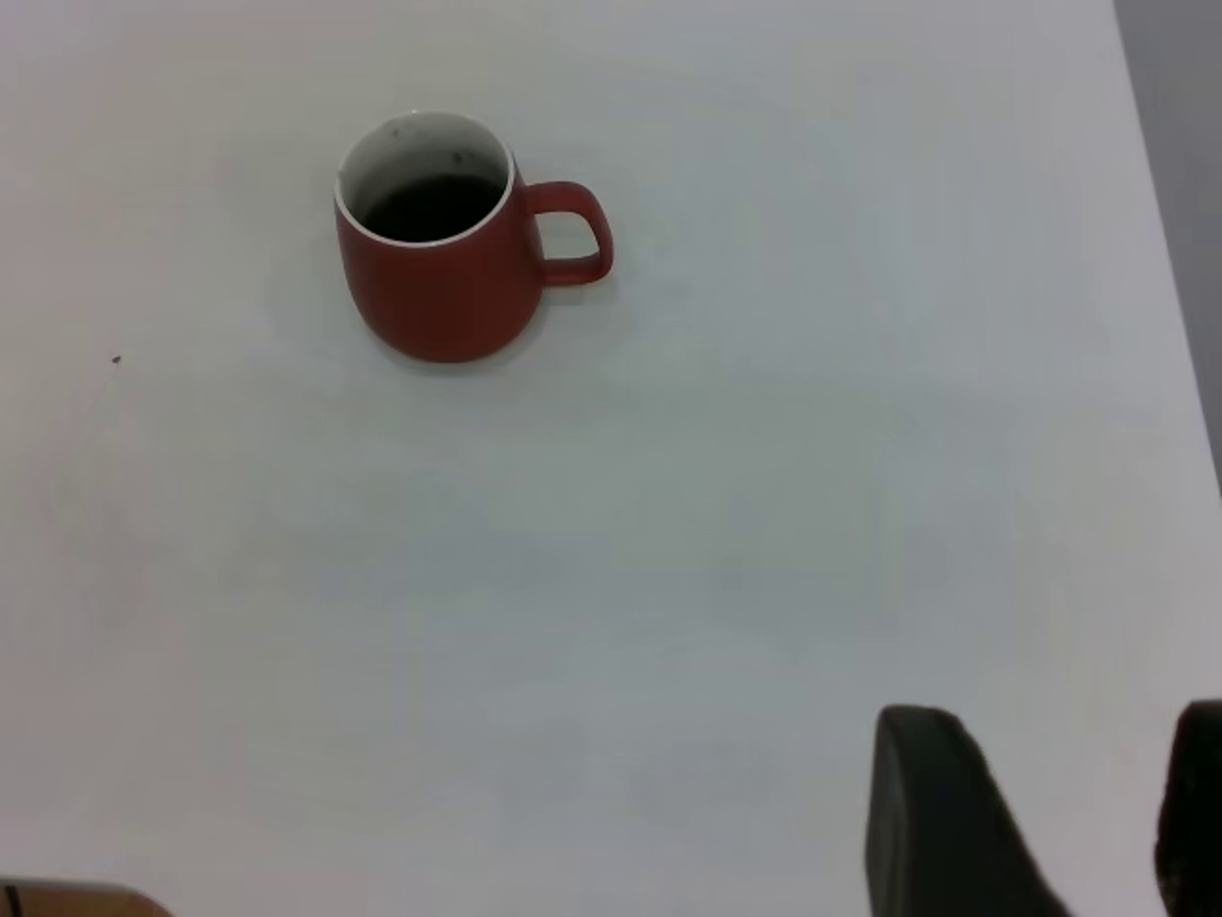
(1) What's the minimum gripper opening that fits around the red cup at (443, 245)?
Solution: 0.097 meters
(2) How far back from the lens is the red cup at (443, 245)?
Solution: 0.480 meters
